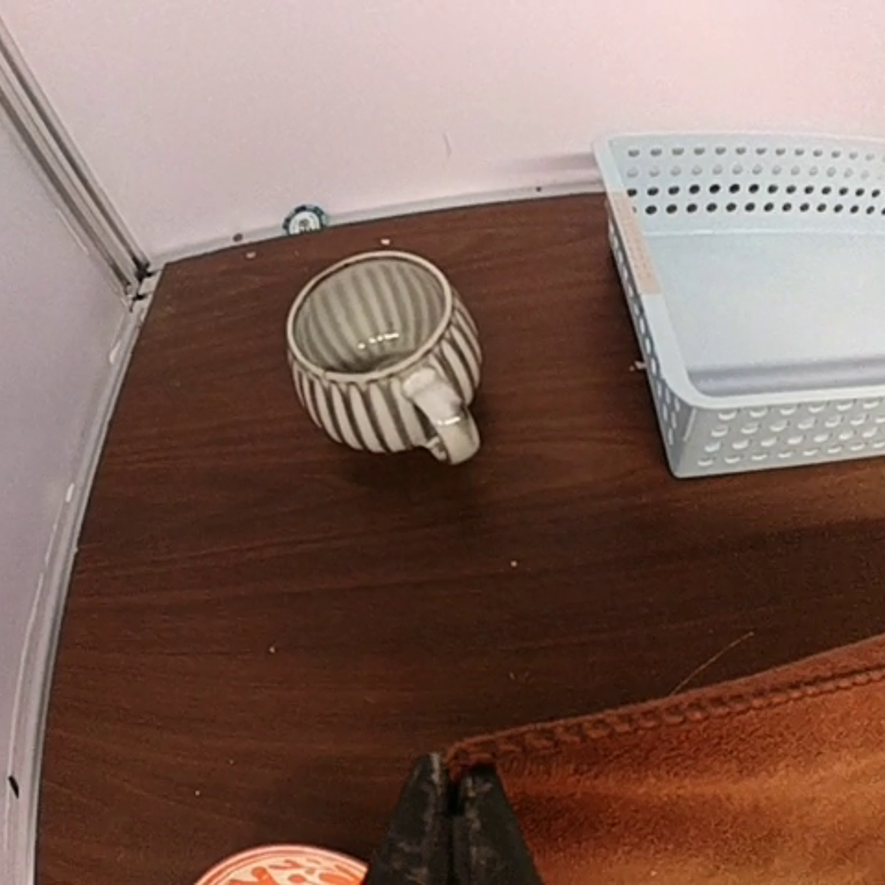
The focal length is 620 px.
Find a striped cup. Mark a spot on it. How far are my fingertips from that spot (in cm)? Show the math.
Where the fingertips would meet: pixel (452, 782), depth ≈ 9.3 cm
Striped cup: pixel (382, 336), depth ≈ 34.0 cm
Ahead = object depth − fingertip depth = 34.0 − 9.3 = 24.7 cm
Right of the fingertips ≈ -3.6 cm
Down from the fingertips ≈ -12.2 cm
Straight-line distance = √(ahead² + right² + down²) = √(24.7² + (-3.6)² + (-12.2)²) = 27.8 cm
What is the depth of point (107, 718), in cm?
29.0
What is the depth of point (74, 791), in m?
0.269
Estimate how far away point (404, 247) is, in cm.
43.7
